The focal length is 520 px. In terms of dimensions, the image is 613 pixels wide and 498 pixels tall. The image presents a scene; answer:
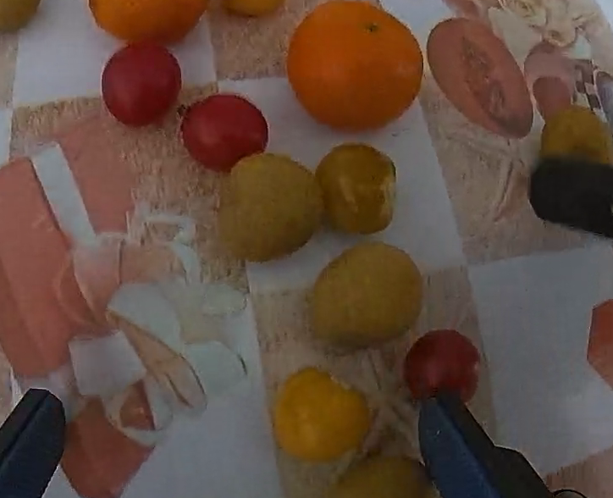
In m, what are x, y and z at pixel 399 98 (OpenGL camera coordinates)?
(0.026, 0.041, -0.139)

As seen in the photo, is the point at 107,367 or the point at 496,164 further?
the point at 496,164

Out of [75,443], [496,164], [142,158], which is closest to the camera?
[75,443]

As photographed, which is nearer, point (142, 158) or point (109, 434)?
point (109, 434)

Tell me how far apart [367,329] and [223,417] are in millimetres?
41

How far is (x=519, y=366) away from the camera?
14.1 cm

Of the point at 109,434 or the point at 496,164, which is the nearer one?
the point at 109,434

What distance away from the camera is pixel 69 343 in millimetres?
119

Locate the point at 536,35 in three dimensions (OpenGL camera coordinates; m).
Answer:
(0.097, 0.086, -0.188)

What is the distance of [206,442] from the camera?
0.389ft

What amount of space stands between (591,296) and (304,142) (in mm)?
106

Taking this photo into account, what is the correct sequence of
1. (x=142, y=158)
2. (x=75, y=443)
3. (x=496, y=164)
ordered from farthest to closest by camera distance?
(x=496, y=164), (x=142, y=158), (x=75, y=443)

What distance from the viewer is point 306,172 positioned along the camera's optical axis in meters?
0.124

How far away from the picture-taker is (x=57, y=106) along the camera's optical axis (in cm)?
13.8

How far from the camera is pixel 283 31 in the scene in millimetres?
161

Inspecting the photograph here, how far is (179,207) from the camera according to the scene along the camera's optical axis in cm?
13.6

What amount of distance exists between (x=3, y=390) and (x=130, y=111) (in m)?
0.080

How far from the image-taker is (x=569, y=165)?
4.99 inches

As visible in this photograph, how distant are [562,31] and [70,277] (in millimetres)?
212

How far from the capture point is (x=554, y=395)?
14.1 cm

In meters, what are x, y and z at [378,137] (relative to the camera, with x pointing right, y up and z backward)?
(0.022, 0.033, -0.155)

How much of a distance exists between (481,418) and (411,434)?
0.071 feet

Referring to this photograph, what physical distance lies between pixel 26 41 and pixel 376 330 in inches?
5.47
